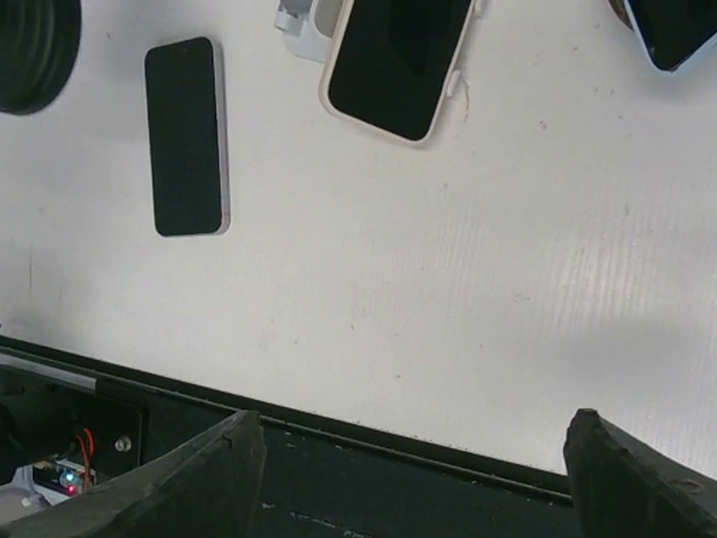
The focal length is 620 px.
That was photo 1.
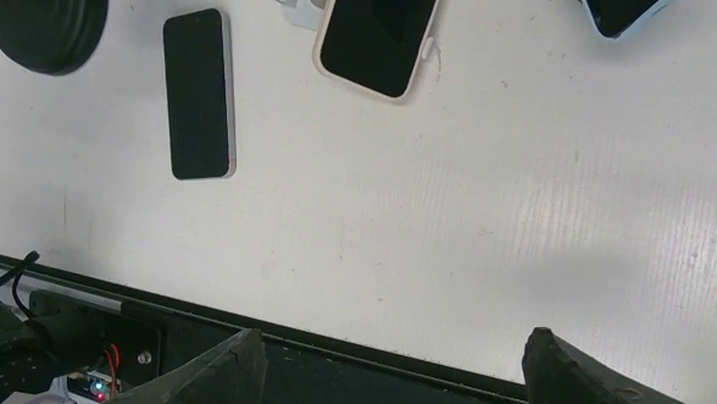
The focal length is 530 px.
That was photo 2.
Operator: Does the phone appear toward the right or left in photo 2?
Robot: left
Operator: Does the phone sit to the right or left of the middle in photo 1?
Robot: left
